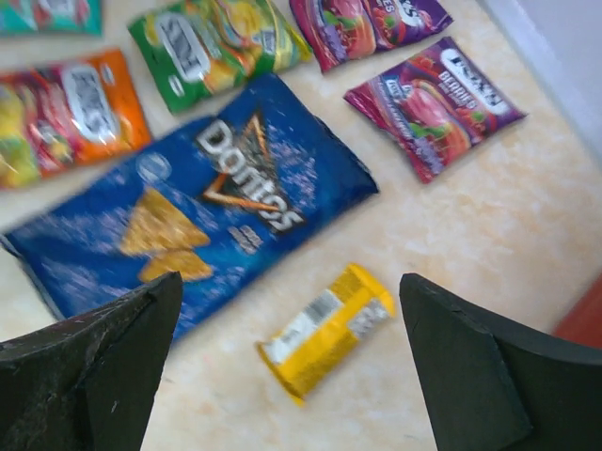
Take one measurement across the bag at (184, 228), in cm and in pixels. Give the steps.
Physical size ≈ 29.9 cm
Edges: (53, 309), (334, 136)
Apparent size = √((334 − 53)² + (309 − 136)²) = 330 px
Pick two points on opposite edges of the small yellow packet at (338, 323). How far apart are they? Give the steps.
Physical size ≈ 12.5 cm
Edges: (275, 377), (382, 287)
Apparent size = √((382 − 275)² + (377 − 287)²) = 140 px
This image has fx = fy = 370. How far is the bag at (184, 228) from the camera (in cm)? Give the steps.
Distance = focal length × physical size / apparent size = 370 × 29.9 / 330 = 33.5 cm
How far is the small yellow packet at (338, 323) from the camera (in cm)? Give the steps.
Distance = focal length × physical size / apparent size = 370 × 12.5 / 140 = 33.0 cm
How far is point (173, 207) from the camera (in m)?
0.340
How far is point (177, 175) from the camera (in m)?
0.348
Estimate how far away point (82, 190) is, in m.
0.342
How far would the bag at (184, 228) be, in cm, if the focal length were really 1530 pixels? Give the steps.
Distance = focal length × physical size / apparent size = 1530 × 29.9 / 330 = 138.6 cm
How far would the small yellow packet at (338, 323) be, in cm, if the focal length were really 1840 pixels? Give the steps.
Distance = focal length × physical size / apparent size = 1840 × 12.5 / 140 = 164.3 cm
